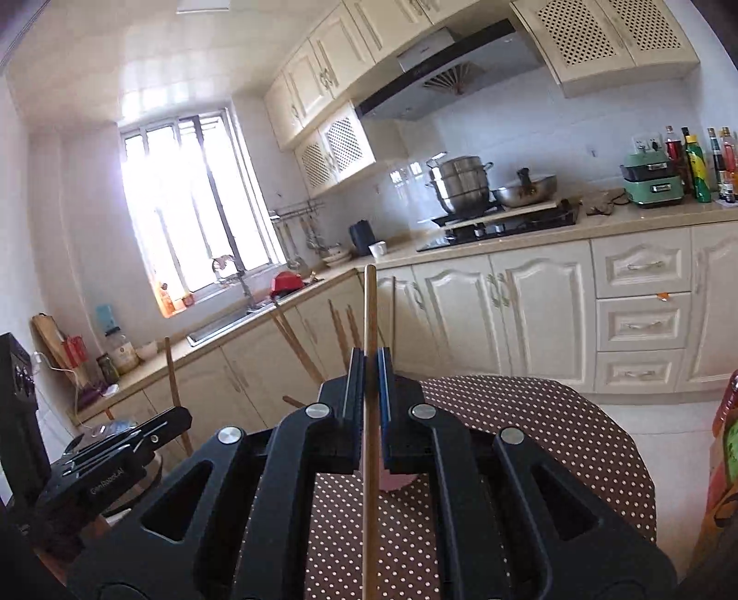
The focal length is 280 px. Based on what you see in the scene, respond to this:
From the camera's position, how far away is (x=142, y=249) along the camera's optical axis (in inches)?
52.78

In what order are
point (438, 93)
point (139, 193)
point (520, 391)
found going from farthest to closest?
point (139, 193), point (438, 93), point (520, 391)

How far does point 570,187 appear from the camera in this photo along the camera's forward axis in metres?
1.110

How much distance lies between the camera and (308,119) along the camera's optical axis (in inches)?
63.65

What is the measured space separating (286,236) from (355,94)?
1.095 meters

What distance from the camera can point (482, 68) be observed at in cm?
93.1

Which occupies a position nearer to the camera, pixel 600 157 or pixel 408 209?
pixel 600 157

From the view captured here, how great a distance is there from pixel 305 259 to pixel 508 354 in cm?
152.6

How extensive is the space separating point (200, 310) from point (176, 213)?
68.7 cm

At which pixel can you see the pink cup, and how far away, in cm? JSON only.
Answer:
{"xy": [392, 483], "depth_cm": 28.6}

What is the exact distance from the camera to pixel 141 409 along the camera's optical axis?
0.824 m

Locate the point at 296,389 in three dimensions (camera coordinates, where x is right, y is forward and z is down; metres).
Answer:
(-0.375, 1.338, 0.528)

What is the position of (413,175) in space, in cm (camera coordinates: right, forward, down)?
(28.8, 178.1, -72.2)

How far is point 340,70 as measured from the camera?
1274 millimetres

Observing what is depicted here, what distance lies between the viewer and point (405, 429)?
7.3 cm

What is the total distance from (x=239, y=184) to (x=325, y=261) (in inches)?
34.97

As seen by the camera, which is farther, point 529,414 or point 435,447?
point 529,414

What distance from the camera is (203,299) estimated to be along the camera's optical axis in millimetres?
1573
